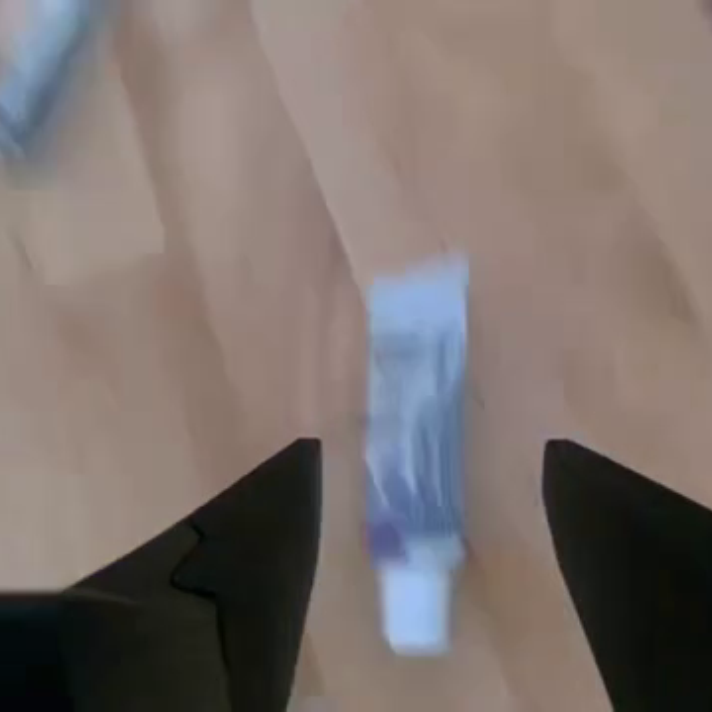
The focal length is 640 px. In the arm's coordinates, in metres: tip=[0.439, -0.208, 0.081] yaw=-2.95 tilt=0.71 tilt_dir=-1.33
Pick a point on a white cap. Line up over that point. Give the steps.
White cap: at (416, 584)
Going straight down, the gripper lands at: (430, 516)
Error right in the picture ≈ -0.004 m
Error up in the picture ≈ -0.016 m
Picture right, in the arm's axes = (cos(yaw), sin(yaw)) = (cos(-2.95), sin(-2.95)) = (-0.982, -0.190)
Picture up, in the arm's axes = (-sin(yaw), cos(yaw)) = (0.190, -0.982)
Move = error right × picture right + error up × picture up = -0.004 × (-0.982, -0.190) + (-0.016) × (0.190, -0.982) = (0.001, 0.016) m
Target = tip + move = (0.439, -0.208) + (0.001, 0.016) = (0.440, -0.192) m
Distance to move = √(0.001² + 0.016²) = 0.016 m
Lined up before the move (within 0.02 m)? 0.016 < 0.02, so yes
